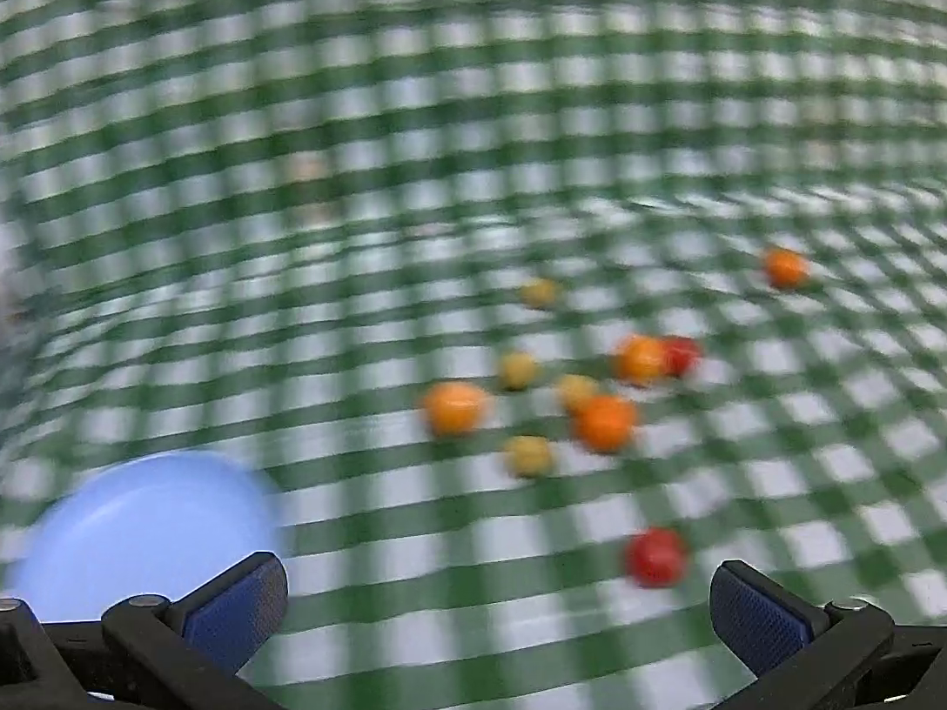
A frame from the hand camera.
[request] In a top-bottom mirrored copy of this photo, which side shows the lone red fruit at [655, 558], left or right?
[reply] right
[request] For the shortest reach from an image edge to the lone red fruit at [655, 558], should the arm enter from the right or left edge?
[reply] right
